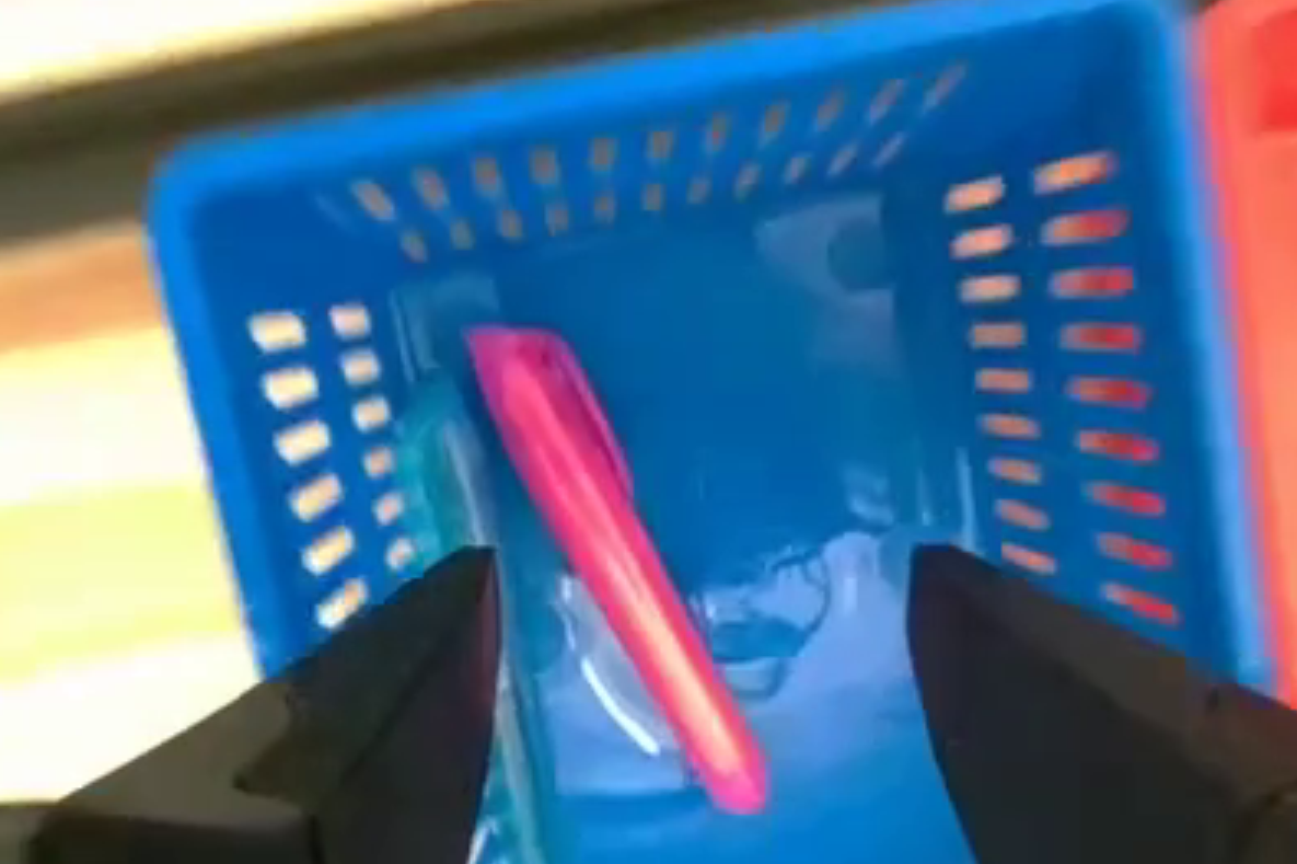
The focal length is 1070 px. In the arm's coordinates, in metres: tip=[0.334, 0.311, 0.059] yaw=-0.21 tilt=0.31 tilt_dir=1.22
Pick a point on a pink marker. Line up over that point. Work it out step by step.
Pink marker: at (615, 566)
Spot straight below the gripper: (662, 519)
Offset right in the picture ≈ -0.008 m
Offset up in the picture ≈ -0.007 m
Picture right, in the arm's axes = (cos(yaw), sin(yaw)) = (cos(-0.21), sin(-0.21)) = (0.978, -0.208)
Picture up, in the arm's axes = (-sin(yaw), cos(yaw)) = (0.208, 0.978)
Move = offset right * picture right + offset up * picture up = -0.008 * (0.978, -0.208) + (-0.007) * (0.208, 0.978) = (-0.009, -0.005) m
Target = tip + move = (0.334, 0.311) + (-0.009, -0.005) = (0.325, 0.306) m
Distance to move = sqrt((-0.009)^2 + (-0.005)^2) = 0.010 m
Lined up already (within 0.02 m)? 0.010 < 0.02, so yes
